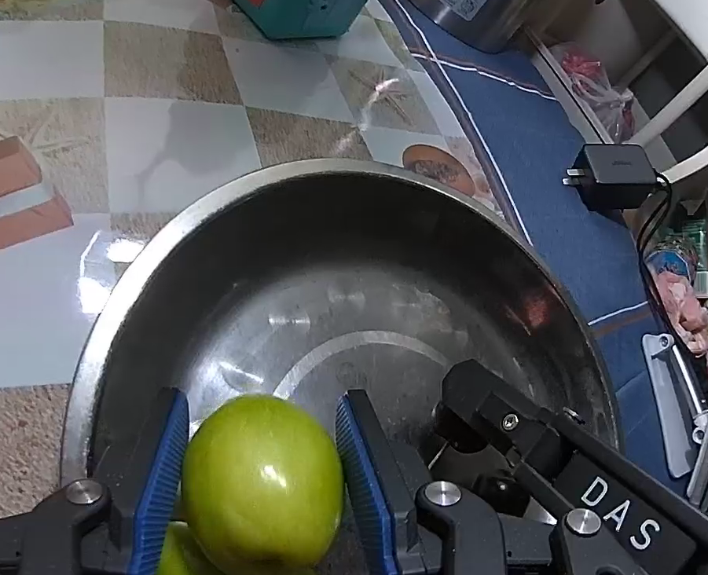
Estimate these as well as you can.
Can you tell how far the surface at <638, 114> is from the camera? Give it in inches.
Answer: about 21.3 in
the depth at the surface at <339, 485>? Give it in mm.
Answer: about 102 mm
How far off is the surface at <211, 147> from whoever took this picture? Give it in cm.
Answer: about 19.5 cm
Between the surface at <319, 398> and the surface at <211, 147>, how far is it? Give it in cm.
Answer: about 11.4 cm
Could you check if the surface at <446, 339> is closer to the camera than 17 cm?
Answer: no
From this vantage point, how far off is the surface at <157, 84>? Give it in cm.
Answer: about 19.6 cm
